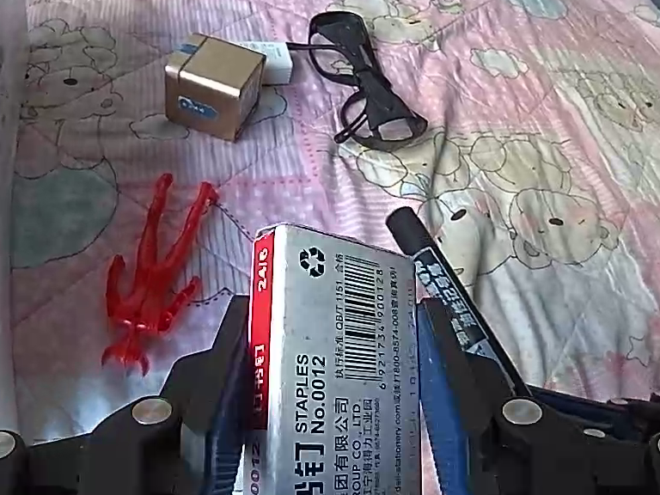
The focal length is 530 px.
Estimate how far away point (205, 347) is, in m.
0.254
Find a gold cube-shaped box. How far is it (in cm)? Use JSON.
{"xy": [211, 85], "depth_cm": 31.4}
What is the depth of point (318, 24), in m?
0.425
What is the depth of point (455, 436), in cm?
7.8
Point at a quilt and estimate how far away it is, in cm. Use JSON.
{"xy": [552, 125], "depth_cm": 44.7}
